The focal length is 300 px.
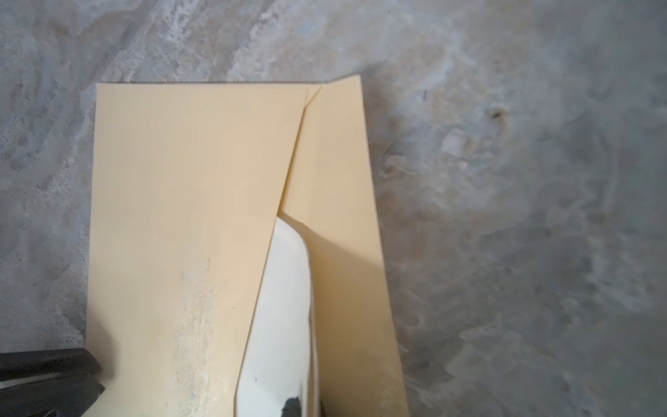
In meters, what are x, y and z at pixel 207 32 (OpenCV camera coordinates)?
(-0.050, -0.063, 0.118)

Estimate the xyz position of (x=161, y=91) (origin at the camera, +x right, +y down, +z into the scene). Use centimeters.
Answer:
(-7.2, -4.5, 12.2)

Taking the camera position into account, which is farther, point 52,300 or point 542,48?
point 52,300

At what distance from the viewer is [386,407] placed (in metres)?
0.09

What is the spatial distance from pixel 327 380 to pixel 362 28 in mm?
108

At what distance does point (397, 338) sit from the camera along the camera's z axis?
94 mm

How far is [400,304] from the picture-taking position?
94 mm

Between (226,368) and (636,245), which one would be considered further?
(226,368)

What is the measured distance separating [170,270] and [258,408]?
0.207 ft

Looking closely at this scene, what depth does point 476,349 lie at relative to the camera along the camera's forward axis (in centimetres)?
8.8

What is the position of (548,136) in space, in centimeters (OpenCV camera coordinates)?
(5.6, -1.7, 8.7)

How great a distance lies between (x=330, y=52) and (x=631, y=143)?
0.08 m

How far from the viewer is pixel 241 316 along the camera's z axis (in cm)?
10.6

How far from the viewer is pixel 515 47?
0.09 m

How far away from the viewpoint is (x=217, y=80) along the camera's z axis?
116mm

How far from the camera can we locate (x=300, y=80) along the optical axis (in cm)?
10.6

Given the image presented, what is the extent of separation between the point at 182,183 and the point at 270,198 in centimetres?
4.1

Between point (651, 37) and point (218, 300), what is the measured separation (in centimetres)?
14.1

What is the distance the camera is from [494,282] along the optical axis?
3.46 inches

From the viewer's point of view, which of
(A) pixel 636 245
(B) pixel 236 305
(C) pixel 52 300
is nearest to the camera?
(A) pixel 636 245

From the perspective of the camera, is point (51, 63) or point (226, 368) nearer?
point (226, 368)

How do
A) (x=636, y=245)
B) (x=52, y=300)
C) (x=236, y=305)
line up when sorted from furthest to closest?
(x=52, y=300), (x=236, y=305), (x=636, y=245)
